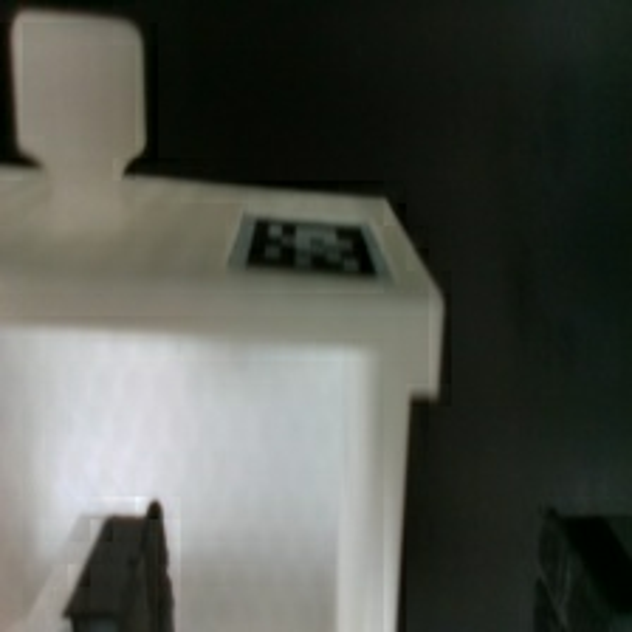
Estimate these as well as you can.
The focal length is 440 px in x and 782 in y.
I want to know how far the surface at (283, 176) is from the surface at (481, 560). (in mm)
77 mm
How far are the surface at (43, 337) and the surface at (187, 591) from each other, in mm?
49 mm
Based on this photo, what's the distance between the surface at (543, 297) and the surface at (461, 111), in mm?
33 mm
